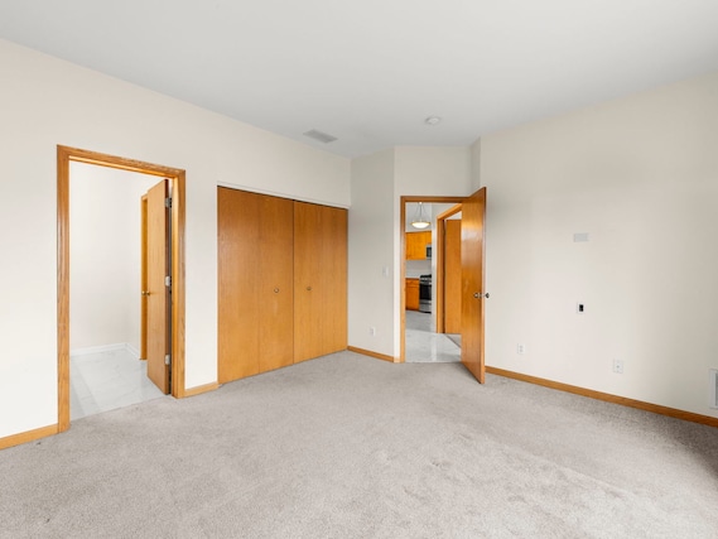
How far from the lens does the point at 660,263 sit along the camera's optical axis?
8.85 ft

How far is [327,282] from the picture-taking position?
4.55m

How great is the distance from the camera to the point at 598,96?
2877 mm

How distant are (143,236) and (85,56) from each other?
6.77 feet

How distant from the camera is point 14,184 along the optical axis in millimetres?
2394

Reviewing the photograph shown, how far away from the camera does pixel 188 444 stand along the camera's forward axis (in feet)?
7.78

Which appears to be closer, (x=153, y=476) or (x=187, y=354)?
(x=153, y=476)

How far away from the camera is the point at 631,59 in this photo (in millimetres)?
2336

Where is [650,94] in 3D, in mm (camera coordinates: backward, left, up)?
(-2732, -2444, 1468)

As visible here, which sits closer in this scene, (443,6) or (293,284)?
(443,6)

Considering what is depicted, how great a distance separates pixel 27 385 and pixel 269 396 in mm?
1673

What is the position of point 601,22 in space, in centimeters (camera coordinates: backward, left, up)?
(-198, -146, 149)

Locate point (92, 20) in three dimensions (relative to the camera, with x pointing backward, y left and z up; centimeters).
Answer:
(-214, 161, 151)

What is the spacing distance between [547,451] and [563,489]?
15.5 inches

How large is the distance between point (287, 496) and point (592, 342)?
2.88 metres

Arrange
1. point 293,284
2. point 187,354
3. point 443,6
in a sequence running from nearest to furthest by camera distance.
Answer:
point 443,6 → point 187,354 → point 293,284

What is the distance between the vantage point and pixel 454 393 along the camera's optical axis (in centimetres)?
322

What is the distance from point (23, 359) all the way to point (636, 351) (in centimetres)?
470

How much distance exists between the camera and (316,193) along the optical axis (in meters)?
4.30

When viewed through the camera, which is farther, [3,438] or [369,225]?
[369,225]

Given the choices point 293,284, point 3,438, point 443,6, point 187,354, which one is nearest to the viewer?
point 443,6

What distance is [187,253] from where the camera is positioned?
322 cm

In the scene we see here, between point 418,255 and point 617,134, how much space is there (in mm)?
6101
